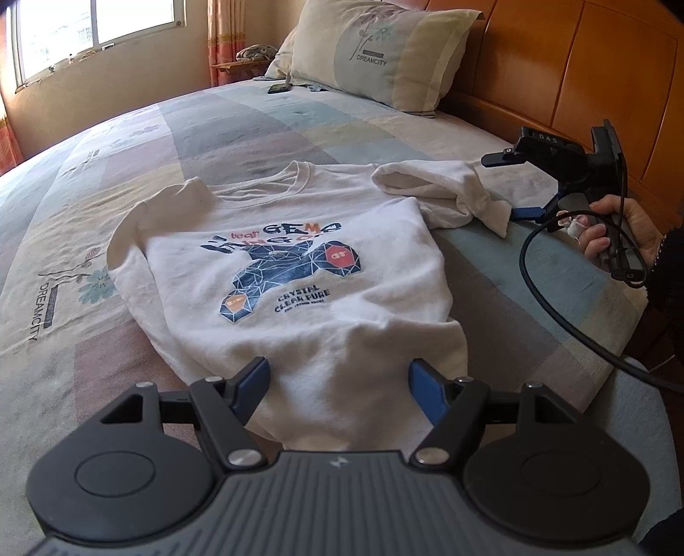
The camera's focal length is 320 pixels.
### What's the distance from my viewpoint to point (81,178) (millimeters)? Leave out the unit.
515

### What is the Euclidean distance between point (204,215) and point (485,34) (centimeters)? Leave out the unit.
87.2

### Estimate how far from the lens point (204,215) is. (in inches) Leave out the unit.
15.0

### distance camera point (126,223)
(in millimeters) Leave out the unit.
303

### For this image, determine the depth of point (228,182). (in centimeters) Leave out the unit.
44.7

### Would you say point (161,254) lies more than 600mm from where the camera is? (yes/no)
no

